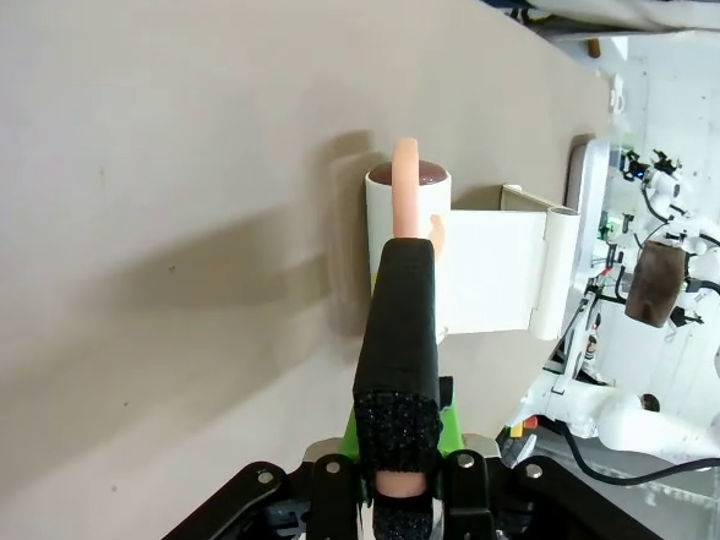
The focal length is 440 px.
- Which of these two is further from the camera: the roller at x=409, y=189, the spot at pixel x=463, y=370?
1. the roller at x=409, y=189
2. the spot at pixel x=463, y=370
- 2
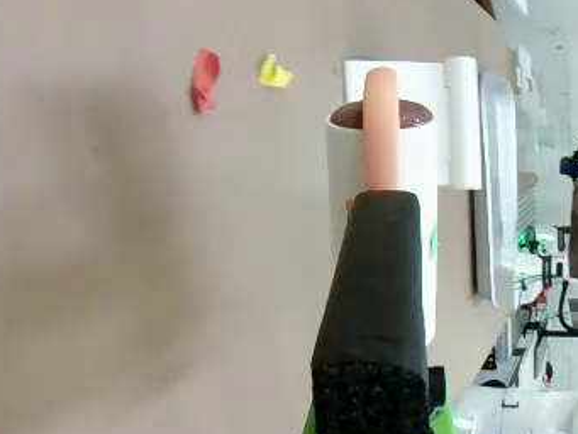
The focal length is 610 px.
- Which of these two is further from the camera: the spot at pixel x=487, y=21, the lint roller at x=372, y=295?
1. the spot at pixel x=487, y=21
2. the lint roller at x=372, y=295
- 1
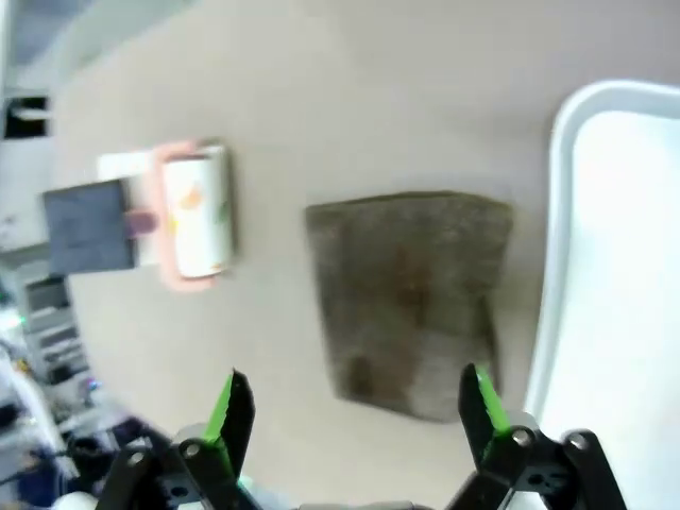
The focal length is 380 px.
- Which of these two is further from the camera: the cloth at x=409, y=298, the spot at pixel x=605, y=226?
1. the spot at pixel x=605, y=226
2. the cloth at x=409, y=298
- 2
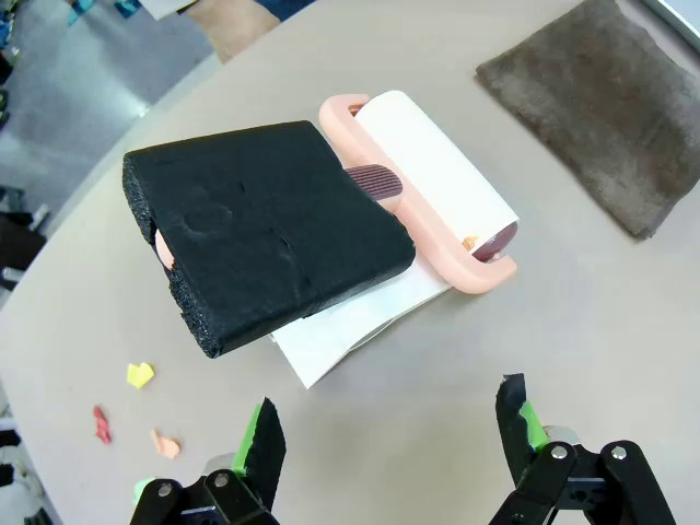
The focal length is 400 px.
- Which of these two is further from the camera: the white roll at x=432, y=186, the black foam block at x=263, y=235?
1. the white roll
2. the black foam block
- 1
